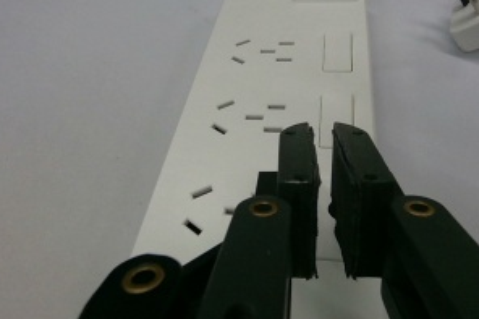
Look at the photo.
Suppose the arm on whichever side of the frame is closer handles the switch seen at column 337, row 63. Is that the left-side arm?
=> no
A person stands in front of the camera, facing it. Which of their hands, right or left, is farther from the switch?
=> right
